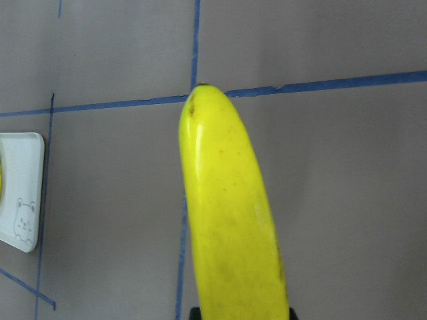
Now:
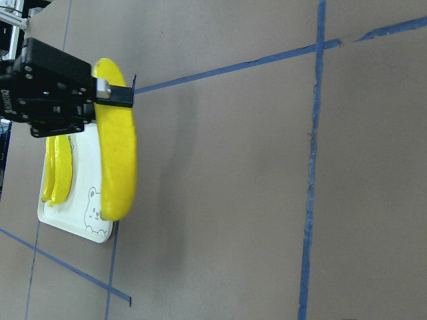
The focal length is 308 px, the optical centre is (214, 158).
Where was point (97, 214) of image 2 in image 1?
[25, 224]
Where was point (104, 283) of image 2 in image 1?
[33, 288]
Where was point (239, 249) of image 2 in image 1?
[135, 266]
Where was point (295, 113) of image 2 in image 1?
[175, 154]
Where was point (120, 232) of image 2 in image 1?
[44, 243]
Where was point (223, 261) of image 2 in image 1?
[123, 274]
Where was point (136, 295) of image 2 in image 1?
[58, 301]
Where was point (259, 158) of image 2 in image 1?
[149, 189]
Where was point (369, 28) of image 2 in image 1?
[226, 88]
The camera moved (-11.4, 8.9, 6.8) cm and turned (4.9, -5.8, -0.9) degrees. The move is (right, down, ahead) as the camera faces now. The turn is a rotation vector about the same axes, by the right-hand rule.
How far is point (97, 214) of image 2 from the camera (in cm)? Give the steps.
In image 1: (25, 224)
Lens distortion: small
With the camera's turn undone = (25, 224) rotated by (-4.9, 5.8, 0.9) degrees = (61, 245)
Disparity in x = 61 − 97 = -36 px
Pixels from centre = 61 − 214 = -153 px
Depth = (focal length × move right − pixels from centre × move ahead) / disparity = (308 × (-11.4) − (-153) × 6.8) / (-36) = (-3511.2 − (-1040.4)) / (-36) = -2470.8 / (-36) = 68.6 cm
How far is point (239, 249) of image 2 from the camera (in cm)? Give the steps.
In image 1: (135, 266)
Lens distortion: small
With the camera's turn undone = (135, 266) rotated by (-4.9, 5.8, 0.9) degrees = (164, 293)
Disparity in x = 164 − 239 = -75 px
Pixels from centre = 164 − 214 = -50 px
Depth = (focal length × move right − pixels from centre × move ahead) / disparity = (308 × (-11.4) − (-50) × 6.8) / (-75) = (-3511.2 − (-340)) / (-75) = -3171.2 / (-75) = 42.3 cm
